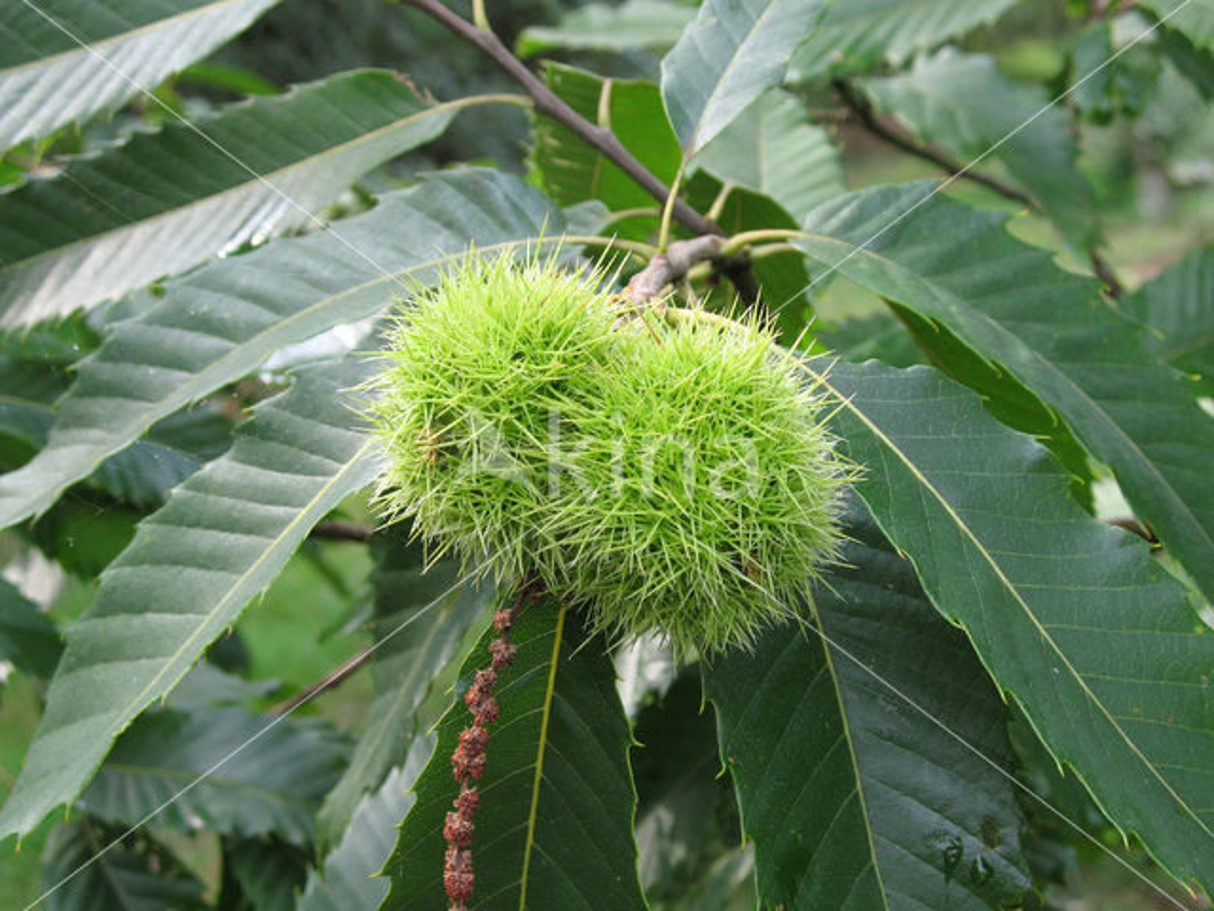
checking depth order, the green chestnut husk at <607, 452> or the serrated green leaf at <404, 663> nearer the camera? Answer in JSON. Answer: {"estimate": "green chestnut husk"}
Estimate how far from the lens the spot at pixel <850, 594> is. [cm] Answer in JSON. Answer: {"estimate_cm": 29.2}
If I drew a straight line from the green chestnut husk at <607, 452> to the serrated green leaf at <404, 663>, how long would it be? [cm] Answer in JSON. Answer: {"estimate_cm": 11.2}
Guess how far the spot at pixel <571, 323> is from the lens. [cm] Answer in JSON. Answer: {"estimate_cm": 26.0}
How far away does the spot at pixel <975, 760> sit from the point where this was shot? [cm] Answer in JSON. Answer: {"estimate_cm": 28.0}
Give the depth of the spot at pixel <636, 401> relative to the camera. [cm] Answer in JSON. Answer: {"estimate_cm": 25.2}
